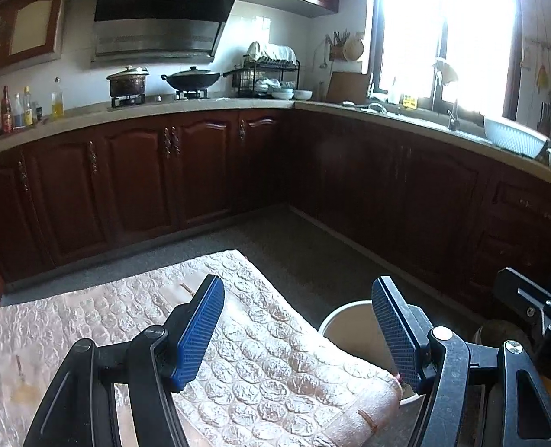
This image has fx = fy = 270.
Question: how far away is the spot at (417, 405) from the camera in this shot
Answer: About 26.0 in from the camera.

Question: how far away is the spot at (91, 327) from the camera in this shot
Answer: About 13.3 in from the camera.

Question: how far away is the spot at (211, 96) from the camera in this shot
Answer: About 66.1 in from the camera.

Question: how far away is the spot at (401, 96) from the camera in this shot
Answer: About 61.3 in from the camera.

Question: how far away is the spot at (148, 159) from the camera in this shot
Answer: About 47.2 in from the camera.

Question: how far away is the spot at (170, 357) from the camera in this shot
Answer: About 2.8 in from the camera.

